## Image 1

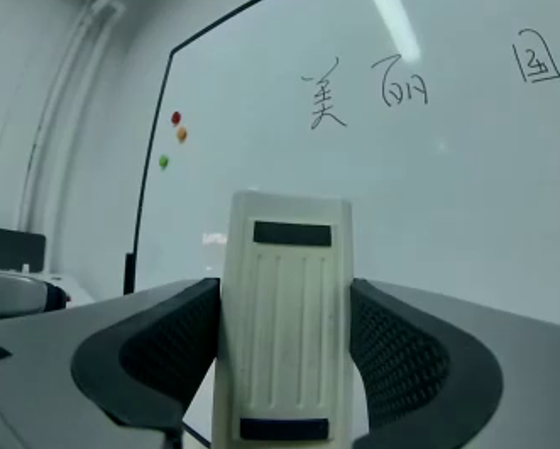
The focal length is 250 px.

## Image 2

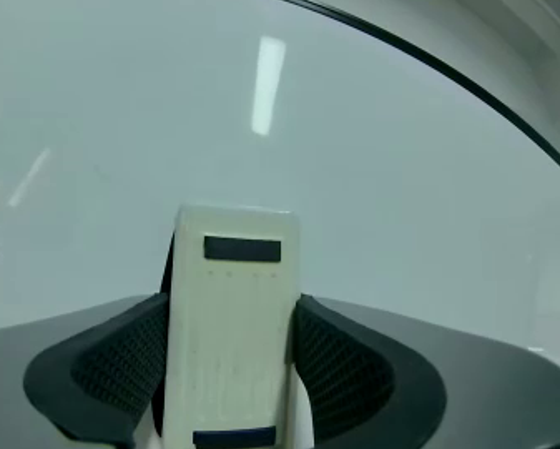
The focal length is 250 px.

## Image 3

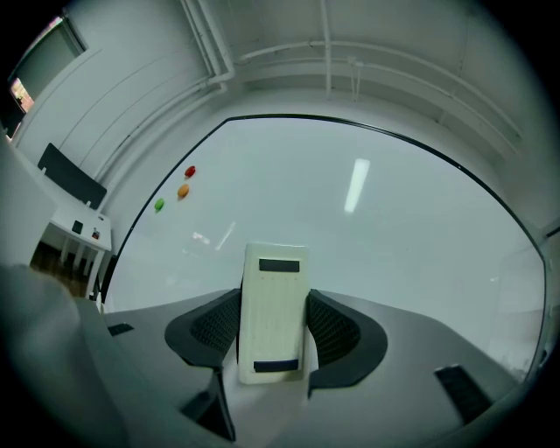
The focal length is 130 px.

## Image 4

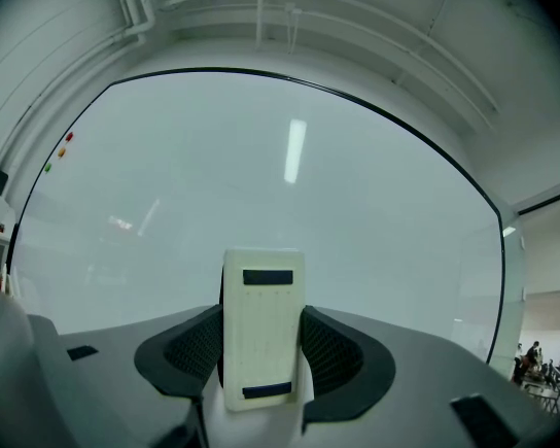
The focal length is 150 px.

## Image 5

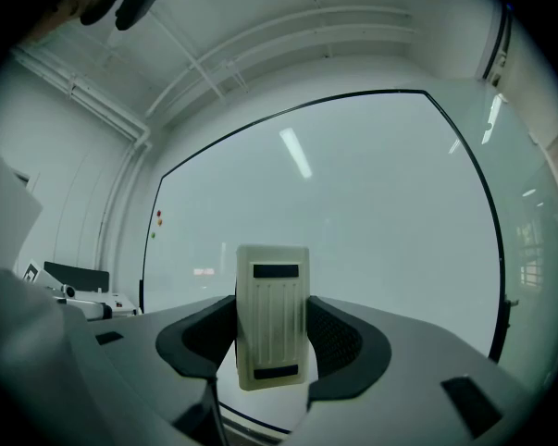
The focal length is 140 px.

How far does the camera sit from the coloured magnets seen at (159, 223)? Somewhere near 507 mm.
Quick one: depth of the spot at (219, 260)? It's about 313 mm away.
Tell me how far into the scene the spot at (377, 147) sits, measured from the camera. It's roughly 234 mm from the lens.
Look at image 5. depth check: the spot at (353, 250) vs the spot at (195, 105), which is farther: The spot at (195, 105) is the more distant one.
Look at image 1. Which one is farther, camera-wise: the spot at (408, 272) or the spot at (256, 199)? The spot at (408, 272) is farther.
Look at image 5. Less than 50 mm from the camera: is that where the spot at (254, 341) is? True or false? false
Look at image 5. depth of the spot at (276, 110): Its depth is about 967 mm.
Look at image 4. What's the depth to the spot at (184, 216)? About 130 mm.
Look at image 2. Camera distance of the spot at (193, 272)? I'd estimate 94 mm.
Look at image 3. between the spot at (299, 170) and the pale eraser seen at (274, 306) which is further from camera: It's the spot at (299, 170).
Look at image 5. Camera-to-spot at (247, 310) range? 80 mm or so.
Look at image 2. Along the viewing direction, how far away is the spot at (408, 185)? 161 mm.
